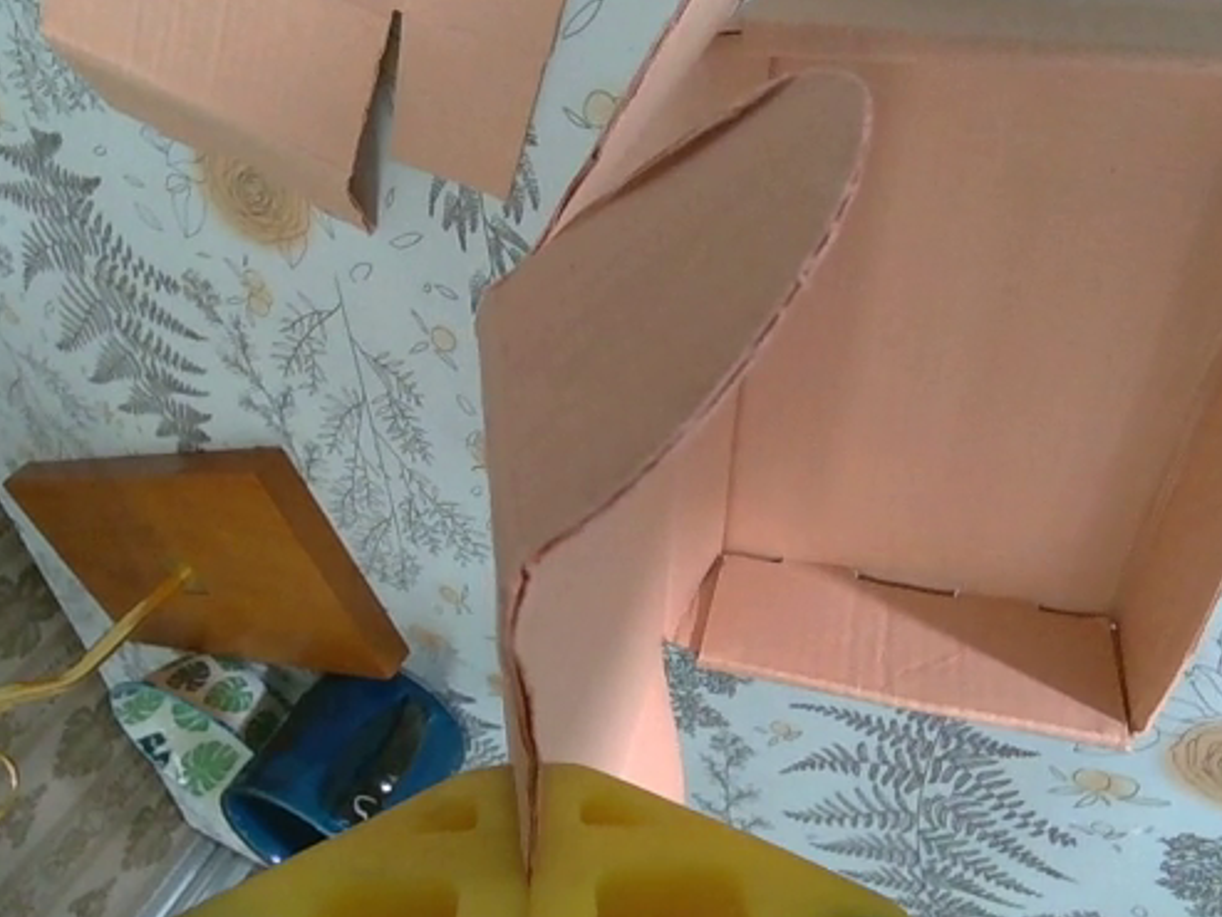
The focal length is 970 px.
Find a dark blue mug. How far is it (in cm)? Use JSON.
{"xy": [358, 744], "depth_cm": 42.4}
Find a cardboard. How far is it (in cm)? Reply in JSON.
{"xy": [239, 1], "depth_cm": 24.3}
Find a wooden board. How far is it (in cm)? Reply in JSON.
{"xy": [281, 596], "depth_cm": 43.6}
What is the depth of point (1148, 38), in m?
0.155
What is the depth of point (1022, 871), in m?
0.342
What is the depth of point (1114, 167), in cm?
18.3
